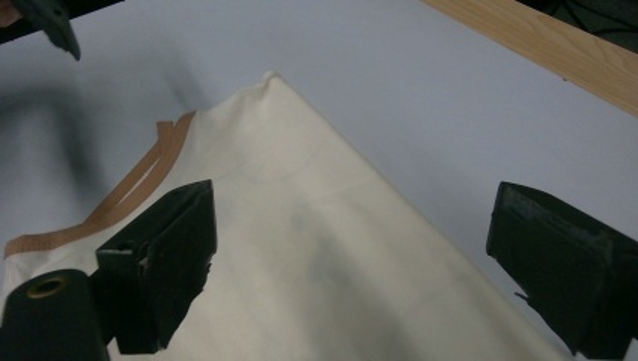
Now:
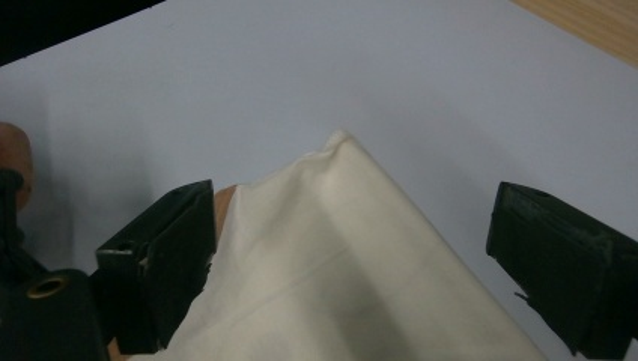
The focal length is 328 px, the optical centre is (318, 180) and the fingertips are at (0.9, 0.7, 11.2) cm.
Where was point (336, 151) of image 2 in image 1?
[267, 84]
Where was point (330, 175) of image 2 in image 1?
[265, 102]
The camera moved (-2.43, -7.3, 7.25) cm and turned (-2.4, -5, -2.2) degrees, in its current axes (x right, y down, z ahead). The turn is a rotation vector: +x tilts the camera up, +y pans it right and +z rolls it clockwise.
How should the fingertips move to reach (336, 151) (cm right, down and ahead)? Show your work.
Match in image 1: (267, 84)
Lens distortion: small
Corrected for the turn = (267, 84) rotated by (2.4, 5, 2.2) degrees = (299, 68)
Shift in y = 68 - 151 = -83 px
Pixels from centre = 68 - 180 = -112 px
Depth = (focal length · move down - pixels from centre · move ahead) / shift = (328 · (-7.3) - (-112) · 7.25) / (-83) = (-2394.4 - (-812)) / (-83) = -1582.4 / (-83) = 19.1 cm
Right of the camera = (x - centre x) · depth / focal length = (336 - 318) · 19.1 / 328 = 1.0 cm
Down from the camera = (y - centre y) · depth / focal length = (151 - 180) · 19.1 / 328 = -1.7 cm
From the fingertips = (right, down, depth) - fingertips = (1.0, -1.7, 19.1) - (0.9, 0.7, 11.2) = (0.1, -2.4, 7.9) cm
Would the fingertips close on that exact spot? no
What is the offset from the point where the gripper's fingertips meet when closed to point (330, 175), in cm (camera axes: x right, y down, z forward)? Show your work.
Match in image 1: (265, 102)
Lens distortion: small
Corrected for the turn = (265, 102) rotated by (2.4, 5, 2.2) degrees = (297, 87)
Shift in y = 87 - 175 = -88 px
Pixels from centre = 87 - 180 = -93 px
Depth = (focal length · move down - pixels from centre · move ahead) / shift = (328 · (-7.3) - (-93) · 7.25) / (-88) = (-2394.4 - (-674.25)) / (-88) = -1720.15 / (-88) = 19.5 cm
Right of the camera = (x - centre x) · depth / focal length = (330 - 318) · 19.5 / 328 = 0.7 cm
Down from the camera = (y - centre y) · depth / focal length = (175 - 180) · 19.5 / 328 = -0.3 cm
From the fingertips = (right, down, depth) - fingertips = (0.7, -0.3, 19.5) - (0.9, 0.7, 11.2) = (-0.2, -1.0, 8.3) cm
Would the fingertips close on that exact spot? no
